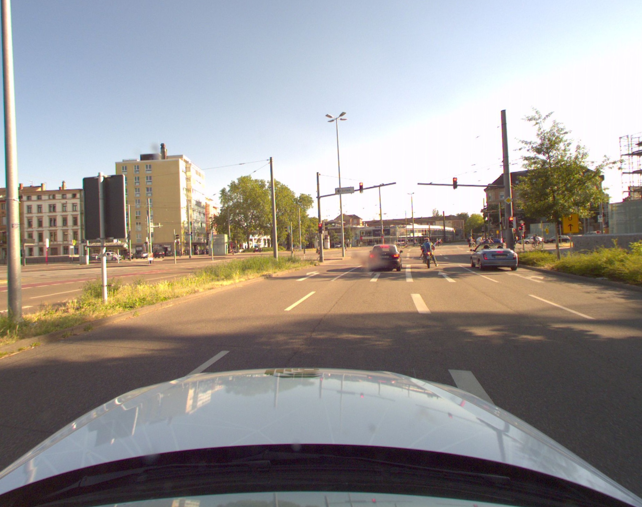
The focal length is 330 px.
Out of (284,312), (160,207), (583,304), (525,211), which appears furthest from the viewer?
(160,207)

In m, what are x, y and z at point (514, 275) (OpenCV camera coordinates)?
(7.95, 0.90, 14.93)

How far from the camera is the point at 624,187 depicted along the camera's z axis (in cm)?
4009

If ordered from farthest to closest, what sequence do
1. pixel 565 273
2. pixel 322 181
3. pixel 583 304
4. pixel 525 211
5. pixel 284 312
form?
pixel 322 181
pixel 525 211
pixel 565 273
pixel 583 304
pixel 284 312

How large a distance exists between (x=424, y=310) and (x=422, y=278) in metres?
6.73

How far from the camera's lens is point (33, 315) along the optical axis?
6902mm

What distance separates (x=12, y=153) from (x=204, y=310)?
476 cm

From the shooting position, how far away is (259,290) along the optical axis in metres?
10.9

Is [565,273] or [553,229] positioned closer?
[565,273]

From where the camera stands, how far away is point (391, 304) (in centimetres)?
837

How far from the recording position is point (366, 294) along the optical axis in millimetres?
9924

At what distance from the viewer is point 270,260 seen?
64.1 ft

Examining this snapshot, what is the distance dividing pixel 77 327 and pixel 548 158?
20.2m

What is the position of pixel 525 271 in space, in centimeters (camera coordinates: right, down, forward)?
(965, 81, 1712)

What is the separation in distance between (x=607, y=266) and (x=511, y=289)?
4628 mm

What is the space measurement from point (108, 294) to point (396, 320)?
814 cm

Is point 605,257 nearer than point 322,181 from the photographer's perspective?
Yes

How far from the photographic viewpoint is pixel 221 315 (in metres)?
6.94

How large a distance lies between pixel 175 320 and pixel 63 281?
1472 centimetres

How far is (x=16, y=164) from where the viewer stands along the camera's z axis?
18.5ft

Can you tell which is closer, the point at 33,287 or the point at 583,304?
the point at 583,304

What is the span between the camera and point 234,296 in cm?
967

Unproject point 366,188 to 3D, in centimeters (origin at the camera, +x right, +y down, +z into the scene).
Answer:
(343, -508, 2676)
